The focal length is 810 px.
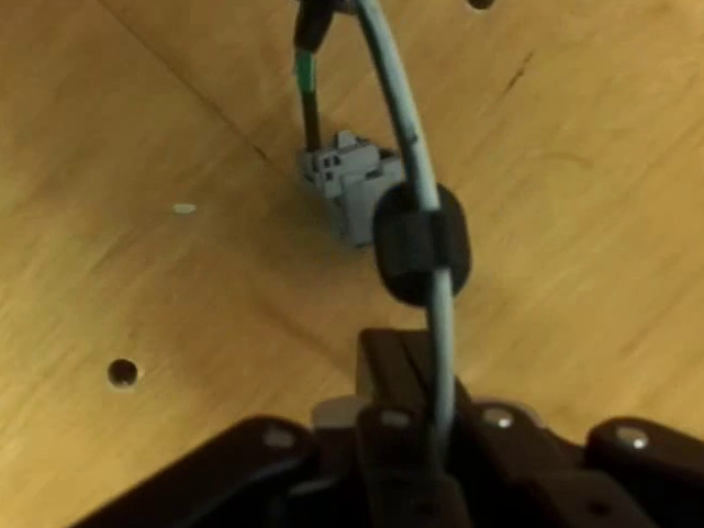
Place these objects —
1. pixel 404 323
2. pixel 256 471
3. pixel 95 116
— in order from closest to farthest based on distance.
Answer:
pixel 256 471 → pixel 95 116 → pixel 404 323

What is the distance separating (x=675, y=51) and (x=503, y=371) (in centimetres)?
11.2

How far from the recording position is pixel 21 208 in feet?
0.780

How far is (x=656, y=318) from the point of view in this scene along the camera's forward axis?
0.273m

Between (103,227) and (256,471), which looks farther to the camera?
(103,227)

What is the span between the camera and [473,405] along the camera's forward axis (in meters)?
0.135

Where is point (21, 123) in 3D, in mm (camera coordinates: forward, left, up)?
(236, 99, 42)

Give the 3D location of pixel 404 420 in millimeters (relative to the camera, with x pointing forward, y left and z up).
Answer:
(127, -8, -25)

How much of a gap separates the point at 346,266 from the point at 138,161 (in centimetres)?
7.2

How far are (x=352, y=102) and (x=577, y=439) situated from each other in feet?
0.435

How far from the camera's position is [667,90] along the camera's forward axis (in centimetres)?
26.7

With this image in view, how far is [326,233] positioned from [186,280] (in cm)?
4.6

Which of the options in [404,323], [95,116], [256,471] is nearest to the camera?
[256,471]

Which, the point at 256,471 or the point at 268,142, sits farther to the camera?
the point at 268,142

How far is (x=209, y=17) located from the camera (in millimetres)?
242

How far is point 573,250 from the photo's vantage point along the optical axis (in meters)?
0.267

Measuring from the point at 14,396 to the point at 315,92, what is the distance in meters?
0.133

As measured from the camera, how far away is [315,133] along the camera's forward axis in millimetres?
246

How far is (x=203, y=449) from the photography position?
0.115 meters

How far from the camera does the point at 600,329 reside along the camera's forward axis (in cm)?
27.1

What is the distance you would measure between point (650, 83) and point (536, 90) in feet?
0.118

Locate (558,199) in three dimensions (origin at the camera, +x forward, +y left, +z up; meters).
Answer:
(0.264, -0.064, 0.020)

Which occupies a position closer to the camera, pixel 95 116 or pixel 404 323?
pixel 95 116
